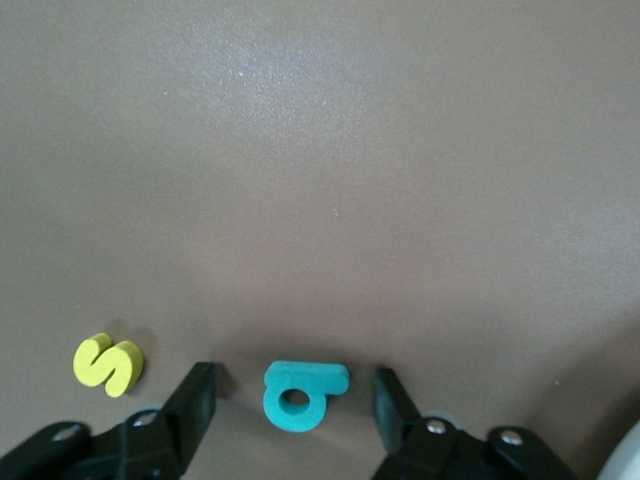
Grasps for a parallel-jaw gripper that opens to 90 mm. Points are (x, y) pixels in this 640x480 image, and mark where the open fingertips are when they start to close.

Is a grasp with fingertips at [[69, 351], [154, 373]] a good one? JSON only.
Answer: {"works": true}

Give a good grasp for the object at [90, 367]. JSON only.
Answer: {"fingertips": [[101, 408], [123, 314]]}

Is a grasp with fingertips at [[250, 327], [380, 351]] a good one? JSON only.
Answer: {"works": false, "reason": "misses"}

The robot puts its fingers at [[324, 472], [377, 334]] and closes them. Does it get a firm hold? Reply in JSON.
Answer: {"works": false, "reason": "slips"}

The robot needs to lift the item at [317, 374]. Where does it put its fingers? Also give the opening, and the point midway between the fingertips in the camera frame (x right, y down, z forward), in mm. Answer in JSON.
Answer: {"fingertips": [[307, 450], [309, 336]], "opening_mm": 46, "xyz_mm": [-6, 60, 150]}

